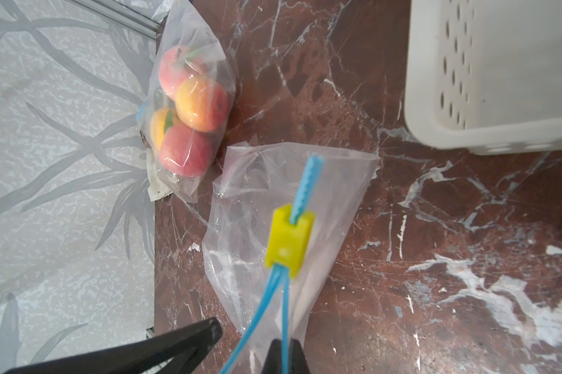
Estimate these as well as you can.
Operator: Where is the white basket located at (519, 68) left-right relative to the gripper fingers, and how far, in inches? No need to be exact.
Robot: 5 inches to the right, more or less.
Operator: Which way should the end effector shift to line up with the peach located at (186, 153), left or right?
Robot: left
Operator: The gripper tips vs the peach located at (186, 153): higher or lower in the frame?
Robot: In the frame, the gripper tips appear lower than the peach located at (186, 153).
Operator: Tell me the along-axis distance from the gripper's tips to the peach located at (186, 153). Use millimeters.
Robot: About 269 millimeters, forward only.
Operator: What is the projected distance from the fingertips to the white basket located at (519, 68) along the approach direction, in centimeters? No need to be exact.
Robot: 10 centimeters more.
